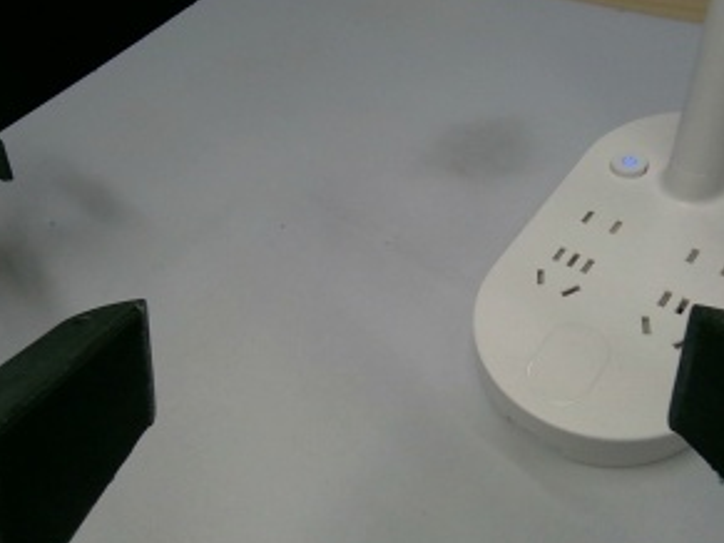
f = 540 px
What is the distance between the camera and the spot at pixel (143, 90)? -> 19.0 in
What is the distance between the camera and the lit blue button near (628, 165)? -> 9.7 in
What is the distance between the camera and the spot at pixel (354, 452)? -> 9.2 in
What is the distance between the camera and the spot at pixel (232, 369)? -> 10.8 in
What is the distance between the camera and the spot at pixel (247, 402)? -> 10.3 in
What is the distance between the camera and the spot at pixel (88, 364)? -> 2.9 in
